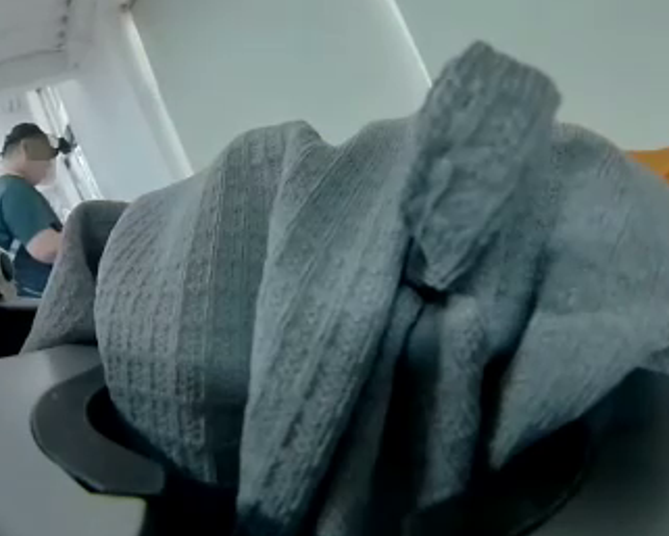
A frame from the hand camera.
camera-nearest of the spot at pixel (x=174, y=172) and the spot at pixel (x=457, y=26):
the spot at pixel (x=457, y=26)
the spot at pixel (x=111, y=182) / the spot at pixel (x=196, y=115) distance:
1.57 meters
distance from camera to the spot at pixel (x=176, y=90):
1.61 meters
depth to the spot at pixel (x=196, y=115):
1.64 meters
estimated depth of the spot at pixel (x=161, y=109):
1.75 meters
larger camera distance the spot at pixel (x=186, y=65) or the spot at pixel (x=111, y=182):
the spot at pixel (x=111, y=182)
